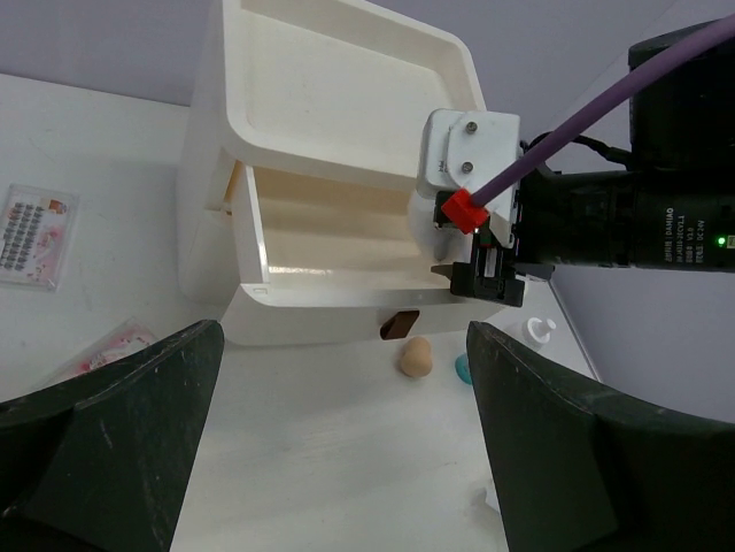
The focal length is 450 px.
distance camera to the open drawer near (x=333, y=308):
0.314 m.
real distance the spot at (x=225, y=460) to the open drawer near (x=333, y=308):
0.230 m.
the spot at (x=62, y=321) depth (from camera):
0.436 m.
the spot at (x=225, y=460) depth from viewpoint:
0.439 m.
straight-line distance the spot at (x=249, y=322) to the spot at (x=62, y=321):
0.246 m.
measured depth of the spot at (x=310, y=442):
0.485 m.
